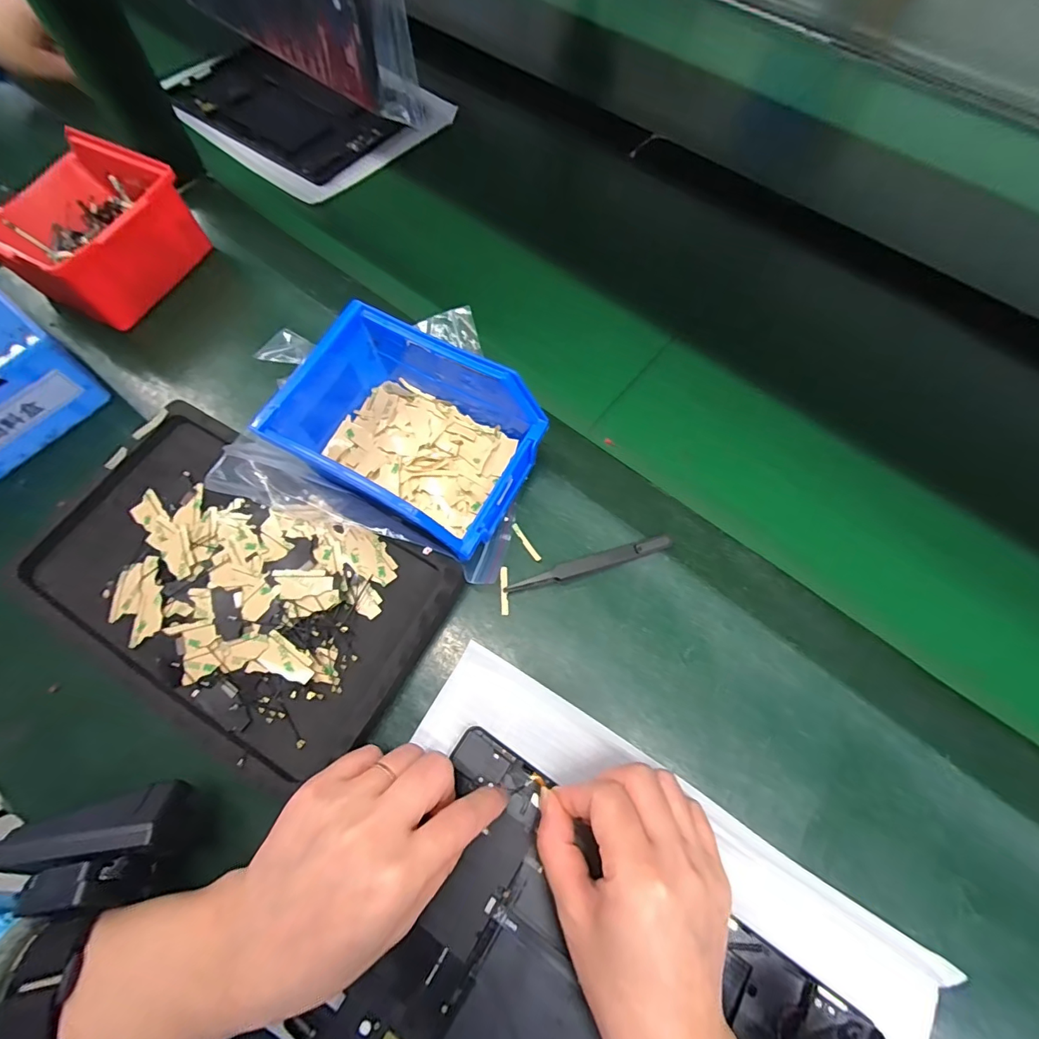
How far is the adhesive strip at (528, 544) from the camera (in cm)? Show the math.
Opposite edges: (512, 523), (539, 562)
Physical size across the line of sight ≈ 3.2 cm
Apparent size = sqrt((539 - 512)^2 + (562 - 523)^2) = 47 px
Focal length ≈ 480 px
Distance = focal length * physical size / apparent size = 480 * 3.2 / 47 = 32.7 cm
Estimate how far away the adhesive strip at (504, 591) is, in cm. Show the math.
Opposite edges: (503, 566), (504, 616)
Physical size across the line of sight ≈ 3.3 cm
Apparent size = sqrt((504 - 503)^2 + (616 - 566)^2) = 50 px
Distance = focal length * physical size / apparent size = 480 * 3.3 / 50 = 31.7 cm
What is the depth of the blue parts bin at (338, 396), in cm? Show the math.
Opposite edges: (308, 355), (521, 488)
Physical size across the line of sight ≈ 16.3 cm
Apparent size = sqrt((521 - 308)^2 + (488 - 355)^2) = 251 px
Distance = focal length * physical size / apparent size = 480 * 16.3 / 251 = 31.2 cm
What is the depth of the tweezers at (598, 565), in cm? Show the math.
Opposite edges: (506, 591), (670, 540)
Physical size across the line of sight ≈ 11.2 cm
Apparent size = sqrt((670 - 506)^2 + (591 - 540)^2) = 172 px
Distance = focal length * physical size / apparent size = 480 * 11.2 / 172 = 31.3 cm
